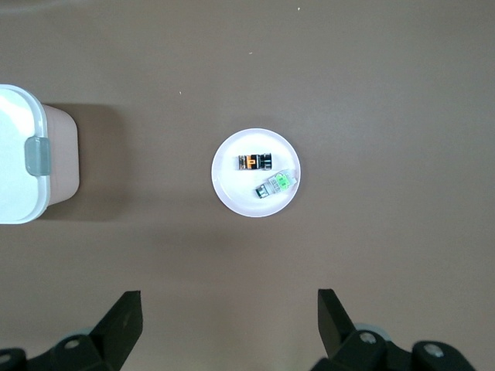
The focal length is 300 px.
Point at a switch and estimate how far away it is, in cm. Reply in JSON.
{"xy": [254, 161], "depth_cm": 62.1}
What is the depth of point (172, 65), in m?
0.621
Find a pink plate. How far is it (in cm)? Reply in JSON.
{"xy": [233, 188], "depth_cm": 63.5}
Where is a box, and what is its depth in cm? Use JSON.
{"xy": [26, 165], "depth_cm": 49.9}
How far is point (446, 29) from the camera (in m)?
0.585
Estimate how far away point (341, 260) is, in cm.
64.7
